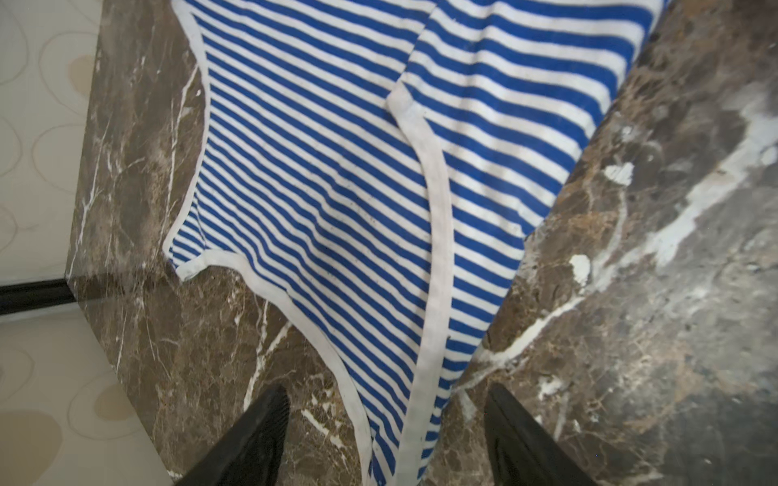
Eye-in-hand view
Query: After going 5 cm forward, am I still short of the striped cloth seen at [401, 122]?
[A] No [B] Yes
Result: B
Query: From the wrist camera's point of view, how high or low is the striped cloth relative to the gripper's aim?
[A] down by 7.5 cm [B] up by 7.5 cm
Result: B
Query: What left-right shift would put the TCP in line with the striped cloth? (Unit: cm)
Result: right by 0.9 cm
